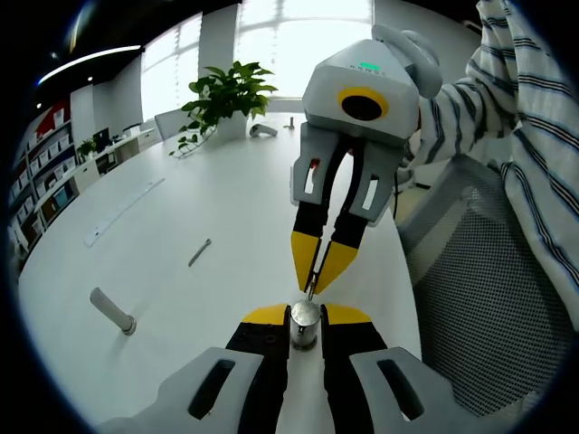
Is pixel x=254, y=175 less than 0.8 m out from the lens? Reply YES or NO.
YES
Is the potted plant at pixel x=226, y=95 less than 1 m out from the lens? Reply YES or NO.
YES
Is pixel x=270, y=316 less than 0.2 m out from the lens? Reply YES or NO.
YES
